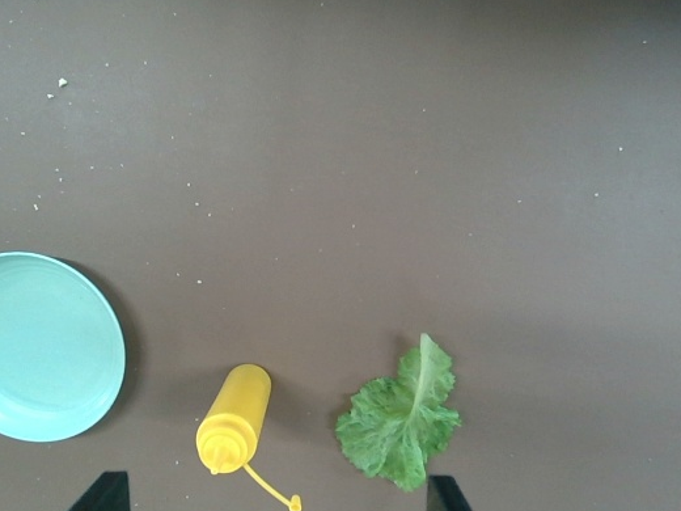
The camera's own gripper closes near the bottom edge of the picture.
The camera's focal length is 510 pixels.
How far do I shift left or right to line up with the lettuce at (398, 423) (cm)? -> 9.6 cm to the right, more or less.
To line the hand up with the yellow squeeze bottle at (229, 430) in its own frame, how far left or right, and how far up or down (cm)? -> It's 5.2 cm to the left and 6.1 cm down.
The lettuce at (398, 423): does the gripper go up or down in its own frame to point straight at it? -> In the end effector's frame, pointing straight at the lettuce at (398, 423) requires the gripper to move down.
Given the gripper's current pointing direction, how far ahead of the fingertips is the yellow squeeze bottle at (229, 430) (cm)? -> Around 21.1 cm to go.
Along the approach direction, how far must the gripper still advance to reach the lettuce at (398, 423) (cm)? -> Around 33.3 cm forward.
